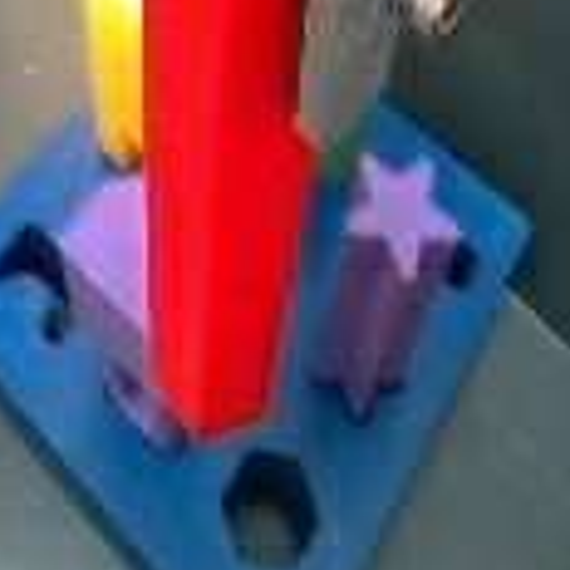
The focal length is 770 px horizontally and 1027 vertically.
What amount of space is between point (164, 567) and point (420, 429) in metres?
0.127

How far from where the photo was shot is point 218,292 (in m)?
0.182

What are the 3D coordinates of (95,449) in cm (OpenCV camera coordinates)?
(-8.7, 5.6, 35.3)

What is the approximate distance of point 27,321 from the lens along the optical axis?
37.1 cm

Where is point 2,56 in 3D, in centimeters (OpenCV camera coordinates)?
(-19.0, -11.5, 49.2)

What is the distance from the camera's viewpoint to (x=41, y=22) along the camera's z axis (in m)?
0.508

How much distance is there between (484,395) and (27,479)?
0.247 meters

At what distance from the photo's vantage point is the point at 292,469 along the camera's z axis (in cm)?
37.1

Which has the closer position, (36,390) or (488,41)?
(36,390)

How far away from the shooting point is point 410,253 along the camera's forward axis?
0.958 feet

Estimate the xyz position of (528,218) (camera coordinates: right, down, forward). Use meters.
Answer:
(0.136, -0.029, 0.447)

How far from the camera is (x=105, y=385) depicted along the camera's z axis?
1.163 ft

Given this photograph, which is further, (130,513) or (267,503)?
(267,503)

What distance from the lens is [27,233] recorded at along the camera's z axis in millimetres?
396

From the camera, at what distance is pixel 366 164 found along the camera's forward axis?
0.305 metres

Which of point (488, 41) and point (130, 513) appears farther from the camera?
point (488, 41)

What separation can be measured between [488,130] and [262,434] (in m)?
0.189

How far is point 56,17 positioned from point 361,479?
31.7 centimetres

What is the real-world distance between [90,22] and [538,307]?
0.282 metres

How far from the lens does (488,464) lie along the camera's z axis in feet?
1.403

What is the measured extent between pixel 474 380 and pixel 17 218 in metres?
0.258
